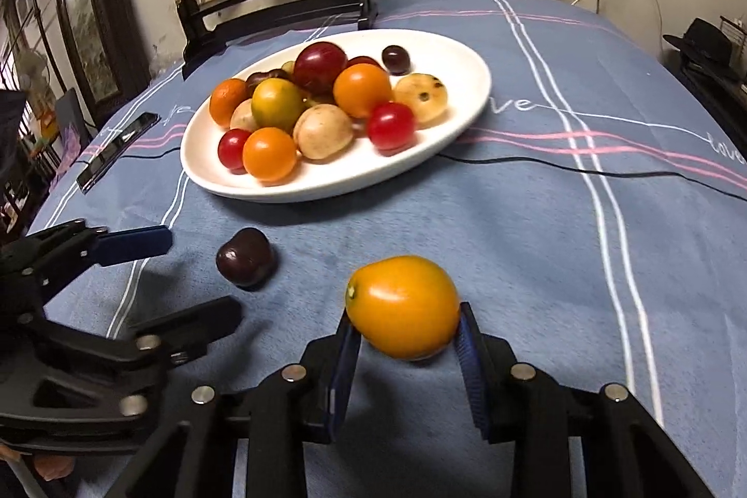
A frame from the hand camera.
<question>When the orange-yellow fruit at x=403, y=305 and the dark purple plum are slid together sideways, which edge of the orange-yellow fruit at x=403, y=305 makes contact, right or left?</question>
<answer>left</answer>
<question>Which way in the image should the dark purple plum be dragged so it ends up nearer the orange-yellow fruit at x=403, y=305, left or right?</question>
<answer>right</answer>
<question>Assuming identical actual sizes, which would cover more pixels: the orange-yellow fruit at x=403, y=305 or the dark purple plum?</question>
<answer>the orange-yellow fruit</answer>
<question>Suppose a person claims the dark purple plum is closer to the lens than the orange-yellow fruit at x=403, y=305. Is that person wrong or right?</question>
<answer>wrong</answer>
